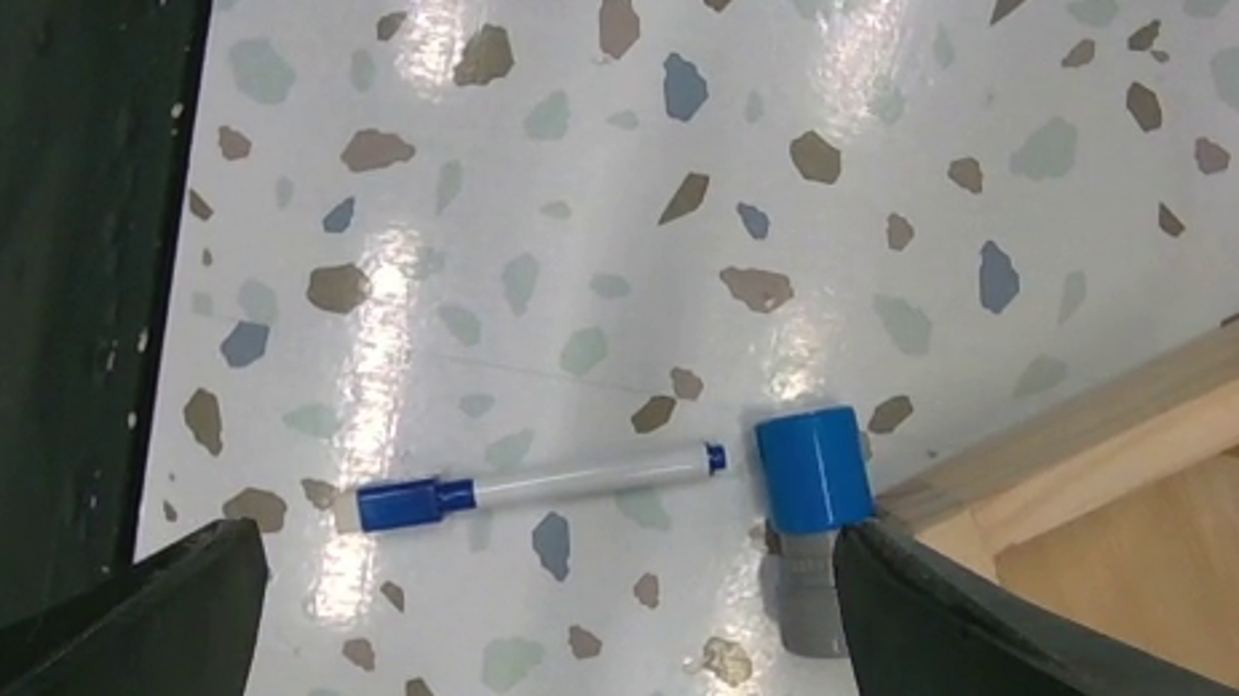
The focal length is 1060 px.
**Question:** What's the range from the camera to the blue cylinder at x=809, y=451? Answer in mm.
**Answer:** The distance from the camera to the blue cylinder at x=809, y=451 is 276 millimeters.

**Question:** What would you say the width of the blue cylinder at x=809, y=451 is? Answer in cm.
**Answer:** For the blue cylinder at x=809, y=451, the width is 2.6 centimeters.

